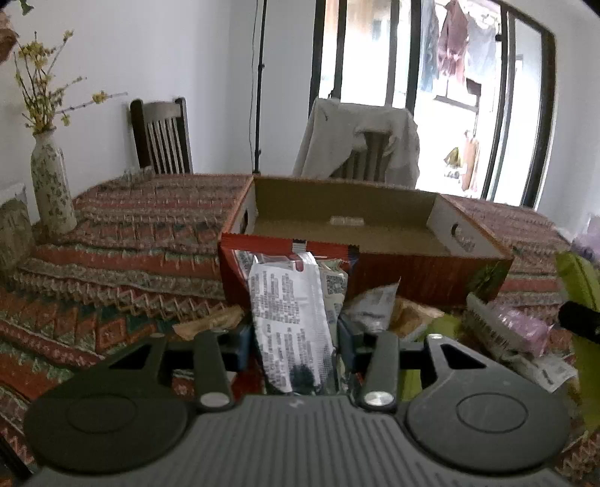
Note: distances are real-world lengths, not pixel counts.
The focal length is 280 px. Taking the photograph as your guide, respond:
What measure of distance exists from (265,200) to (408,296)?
0.917 ft

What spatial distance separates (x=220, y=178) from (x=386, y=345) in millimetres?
653

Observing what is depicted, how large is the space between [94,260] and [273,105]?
172.8cm

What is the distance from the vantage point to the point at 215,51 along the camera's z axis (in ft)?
4.327

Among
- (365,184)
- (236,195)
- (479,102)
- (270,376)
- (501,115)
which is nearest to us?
(270,376)

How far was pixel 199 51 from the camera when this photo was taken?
3.648 feet

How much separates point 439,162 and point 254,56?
3.007 m

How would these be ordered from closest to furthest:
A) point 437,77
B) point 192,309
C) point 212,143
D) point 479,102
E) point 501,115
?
point 192,309, point 212,143, point 501,115, point 437,77, point 479,102

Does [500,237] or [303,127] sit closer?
[500,237]

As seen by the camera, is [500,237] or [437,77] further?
[437,77]

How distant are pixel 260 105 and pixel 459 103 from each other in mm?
3074

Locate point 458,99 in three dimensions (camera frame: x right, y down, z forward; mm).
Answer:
(2178, -2053, 2963)

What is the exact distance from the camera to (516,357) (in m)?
0.196

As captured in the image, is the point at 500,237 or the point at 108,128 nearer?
the point at 500,237

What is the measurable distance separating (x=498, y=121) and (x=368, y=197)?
7.651ft

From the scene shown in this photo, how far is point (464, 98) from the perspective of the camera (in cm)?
293.4

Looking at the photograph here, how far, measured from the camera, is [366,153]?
1.187 m

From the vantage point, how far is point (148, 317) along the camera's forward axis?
0.246 meters

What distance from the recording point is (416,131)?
1.087 m

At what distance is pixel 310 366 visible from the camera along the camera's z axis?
11.0cm

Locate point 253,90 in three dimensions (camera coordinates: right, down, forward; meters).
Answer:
(-0.272, -0.978, 1.512)

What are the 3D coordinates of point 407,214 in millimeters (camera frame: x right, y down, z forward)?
(194, -63, 468)

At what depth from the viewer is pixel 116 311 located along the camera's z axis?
24.6cm
